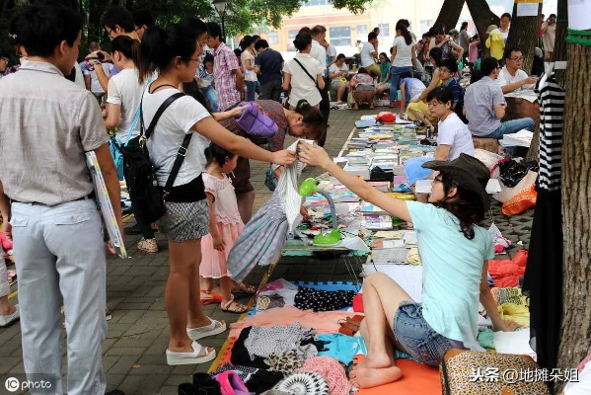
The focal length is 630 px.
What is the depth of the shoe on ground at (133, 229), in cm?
672.7
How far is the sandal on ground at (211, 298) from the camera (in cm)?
497.3
